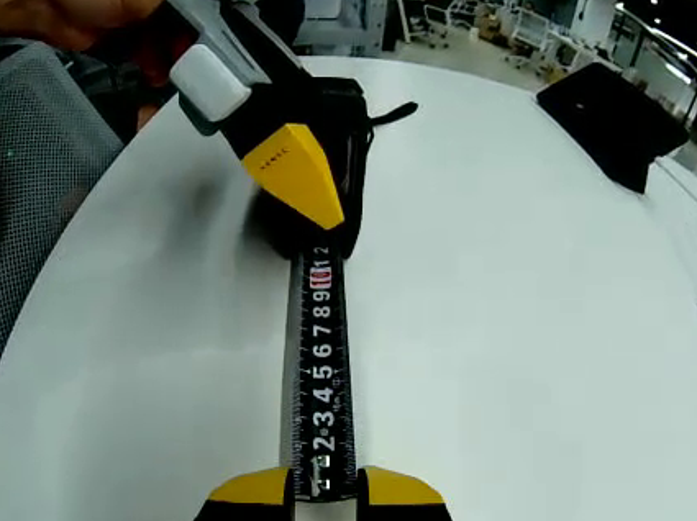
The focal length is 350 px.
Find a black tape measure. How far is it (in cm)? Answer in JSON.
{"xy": [320, 380], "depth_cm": 12.8}
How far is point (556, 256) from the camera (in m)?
0.21
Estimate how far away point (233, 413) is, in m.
0.15
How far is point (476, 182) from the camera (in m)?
0.26
